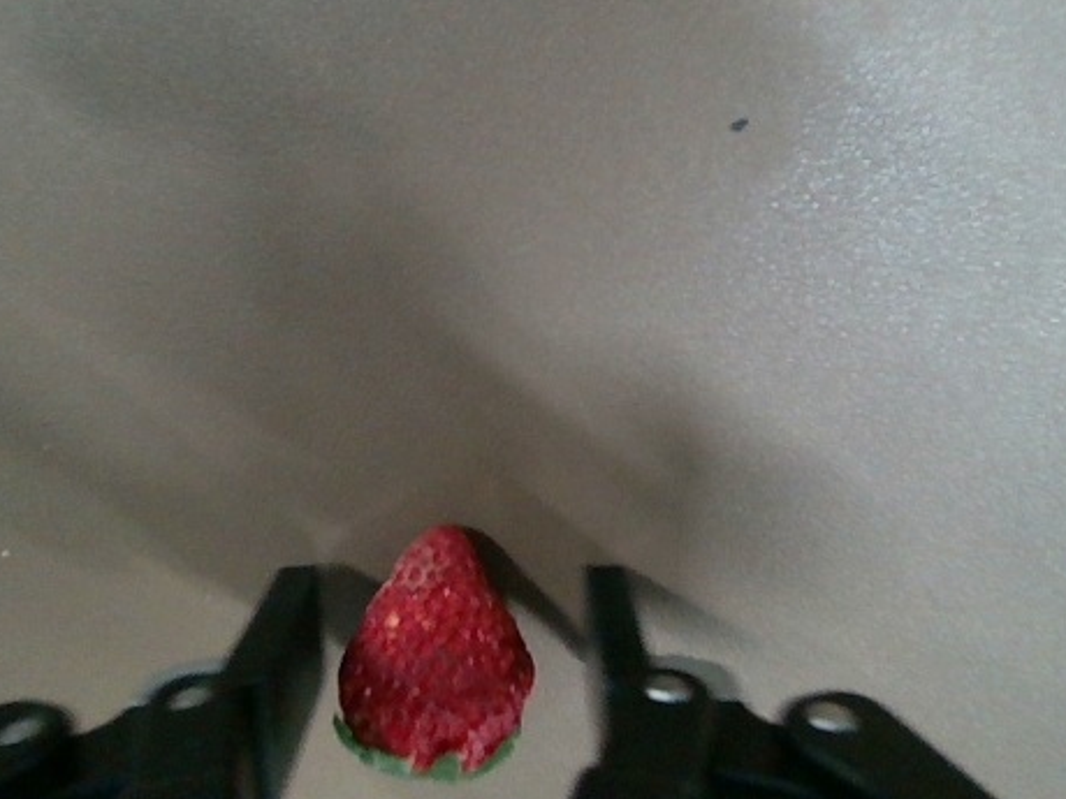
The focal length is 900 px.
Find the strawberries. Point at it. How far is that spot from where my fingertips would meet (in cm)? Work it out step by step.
Where the fingertips would meet: at (449, 610), depth ≈ 16.4 cm
Strawberries: at (434, 656), depth ≈ 13.2 cm
Forward = object depth - fingertip depth = 13.2 - 16.4 = -3.2 cm
Right of the fingertips ≈ 0.0 cm
Down from the fingertips ≈ -0.5 cm
Total distance = √(forward² + right² + down²) = √((-3.2)² + 0.0² + (-0.5)²) = 3.2 cm
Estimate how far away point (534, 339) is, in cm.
14.0
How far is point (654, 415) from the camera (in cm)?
14.1
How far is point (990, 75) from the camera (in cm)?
12.3
